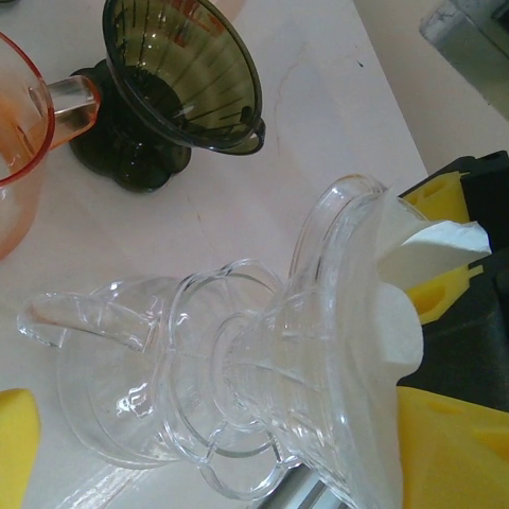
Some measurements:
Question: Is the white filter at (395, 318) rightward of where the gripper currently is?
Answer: Yes.

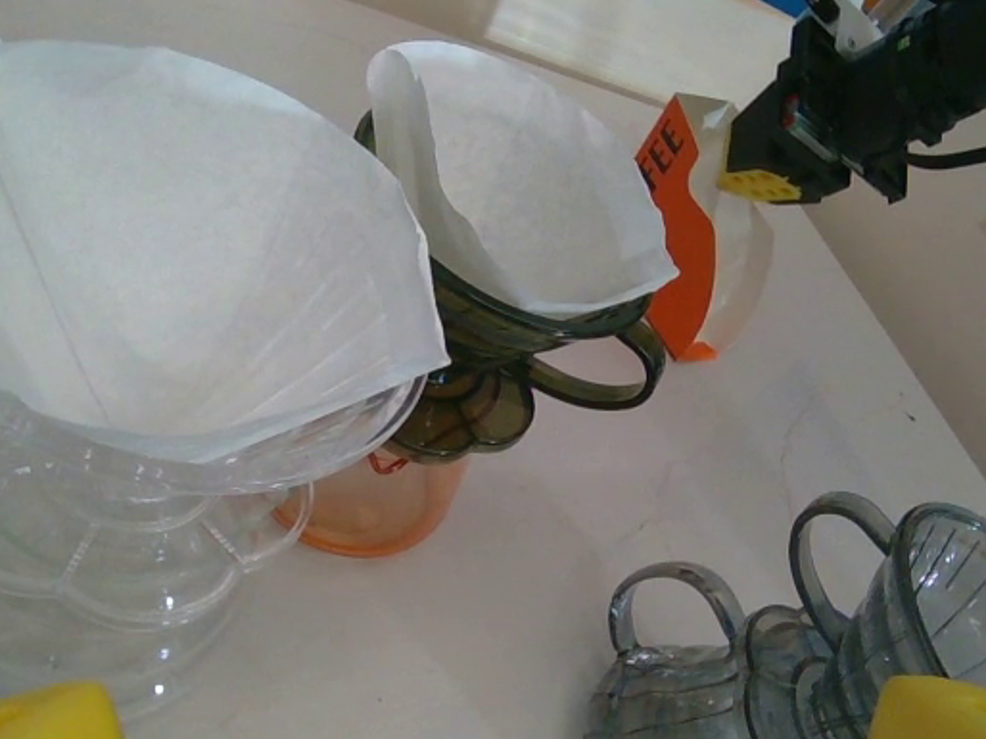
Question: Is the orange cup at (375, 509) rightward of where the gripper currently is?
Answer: No.

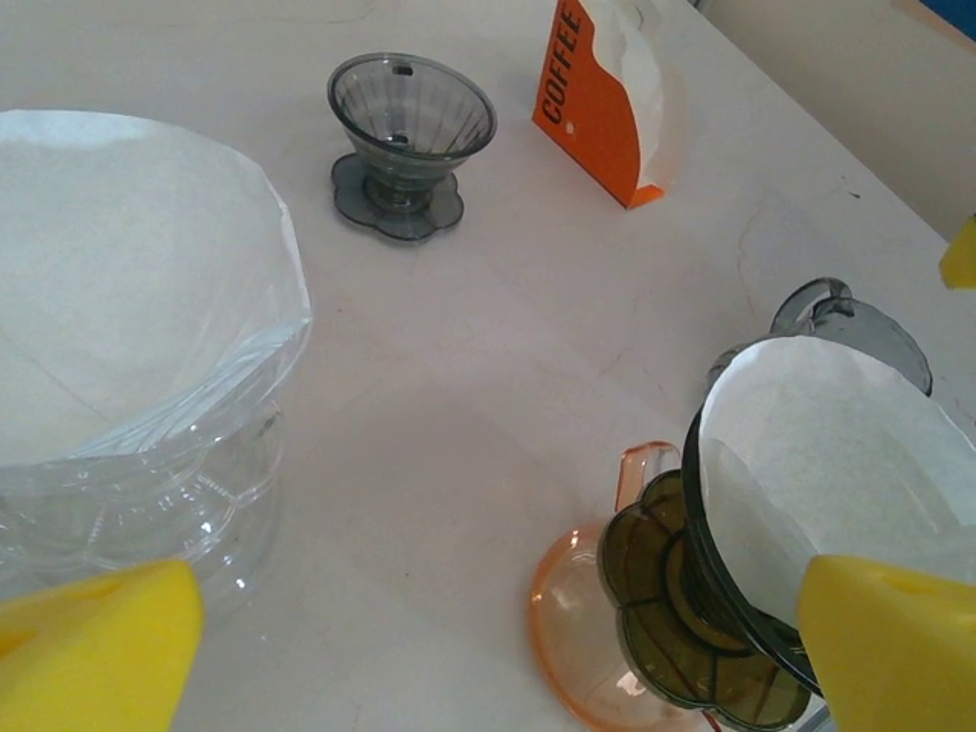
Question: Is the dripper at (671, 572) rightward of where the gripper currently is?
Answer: Yes.

